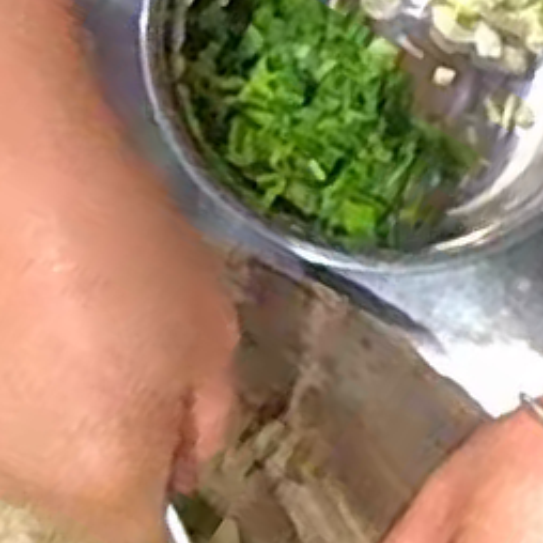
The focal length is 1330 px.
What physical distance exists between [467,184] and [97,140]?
0.727 ft

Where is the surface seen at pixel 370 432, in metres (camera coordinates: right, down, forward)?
(0.034, 0.054, 0.452)

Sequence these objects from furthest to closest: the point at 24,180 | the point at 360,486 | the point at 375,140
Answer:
the point at 375,140 > the point at 360,486 > the point at 24,180

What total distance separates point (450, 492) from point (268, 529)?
0.07m

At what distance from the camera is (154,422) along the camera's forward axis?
34.2 centimetres

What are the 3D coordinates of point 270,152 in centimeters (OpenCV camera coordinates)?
(0.0, -4.5, 50.0)

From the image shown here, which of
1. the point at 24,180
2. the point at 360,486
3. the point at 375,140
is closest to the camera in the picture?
the point at 24,180

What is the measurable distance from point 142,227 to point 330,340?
0.447 ft

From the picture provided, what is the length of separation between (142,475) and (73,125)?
0.294ft

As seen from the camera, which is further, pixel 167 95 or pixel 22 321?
pixel 167 95

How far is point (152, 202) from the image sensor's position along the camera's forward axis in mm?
337

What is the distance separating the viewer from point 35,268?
33.1 cm

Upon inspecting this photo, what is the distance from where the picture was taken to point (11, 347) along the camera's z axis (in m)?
0.33

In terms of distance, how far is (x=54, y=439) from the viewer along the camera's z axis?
335 mm

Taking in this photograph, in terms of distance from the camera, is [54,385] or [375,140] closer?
[54,385]

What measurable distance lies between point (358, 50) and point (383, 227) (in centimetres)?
7.0

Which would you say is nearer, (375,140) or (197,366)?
(197,366)

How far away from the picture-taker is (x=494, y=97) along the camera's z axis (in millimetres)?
529

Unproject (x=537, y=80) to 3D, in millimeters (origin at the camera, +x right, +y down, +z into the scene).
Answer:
(106, -76, 518)

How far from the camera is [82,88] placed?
1.075ft

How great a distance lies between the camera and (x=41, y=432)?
1.101 ft

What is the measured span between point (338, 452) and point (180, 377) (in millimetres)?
123

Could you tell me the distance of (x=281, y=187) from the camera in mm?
499
